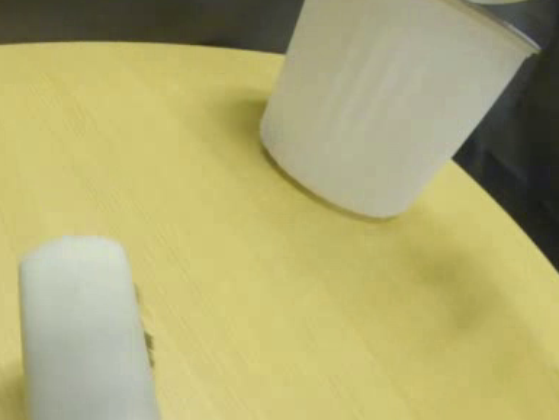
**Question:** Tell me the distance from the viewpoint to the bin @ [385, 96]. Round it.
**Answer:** 39 centimeters

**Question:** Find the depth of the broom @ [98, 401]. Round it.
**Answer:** 11 centimeters

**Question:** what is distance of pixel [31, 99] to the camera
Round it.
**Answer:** 41 centimeters

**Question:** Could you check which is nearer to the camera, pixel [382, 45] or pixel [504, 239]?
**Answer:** pixel [382, 45]

